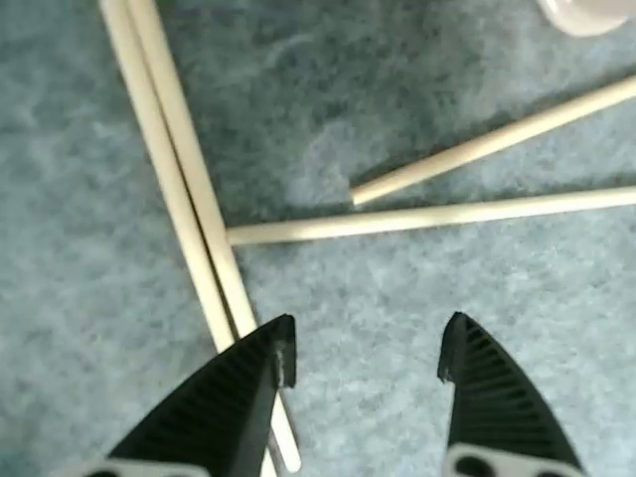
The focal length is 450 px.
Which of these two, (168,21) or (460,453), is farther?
(168,21)

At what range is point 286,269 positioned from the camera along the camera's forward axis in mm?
147

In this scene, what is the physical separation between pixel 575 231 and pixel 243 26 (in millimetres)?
126

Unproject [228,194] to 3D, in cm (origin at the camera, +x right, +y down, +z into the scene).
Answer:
(-3.1, -1.4, 13.7)

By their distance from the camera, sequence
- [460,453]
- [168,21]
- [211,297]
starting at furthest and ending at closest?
[211,297] → [168,21] → [460,453]

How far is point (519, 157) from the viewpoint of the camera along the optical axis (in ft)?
0.467

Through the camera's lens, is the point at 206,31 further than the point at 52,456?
No

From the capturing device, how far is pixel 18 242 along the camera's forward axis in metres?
0.133

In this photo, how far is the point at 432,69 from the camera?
130 millimetres

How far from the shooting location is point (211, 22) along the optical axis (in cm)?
11.9

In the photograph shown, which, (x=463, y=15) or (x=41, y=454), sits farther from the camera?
(x=41, y=454)

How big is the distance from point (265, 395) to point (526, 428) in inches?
2.17

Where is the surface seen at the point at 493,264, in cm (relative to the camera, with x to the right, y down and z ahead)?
(5.7, 0.9, 15.6)

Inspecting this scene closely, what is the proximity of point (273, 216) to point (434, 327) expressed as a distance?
0.072 metres

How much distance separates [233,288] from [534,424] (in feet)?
0.308

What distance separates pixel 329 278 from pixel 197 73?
0.243 feet

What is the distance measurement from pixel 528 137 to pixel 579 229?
0.041 m

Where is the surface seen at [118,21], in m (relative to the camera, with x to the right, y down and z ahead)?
(-0.053, -0.055, 0.114)

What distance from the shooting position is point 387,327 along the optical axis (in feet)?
0.527

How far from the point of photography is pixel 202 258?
0.140 meters

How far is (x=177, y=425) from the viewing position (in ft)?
0.282

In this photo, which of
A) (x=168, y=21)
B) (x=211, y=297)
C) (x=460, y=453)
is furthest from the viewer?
(x=211, y=297)

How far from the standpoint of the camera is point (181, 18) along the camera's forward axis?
0.117 m
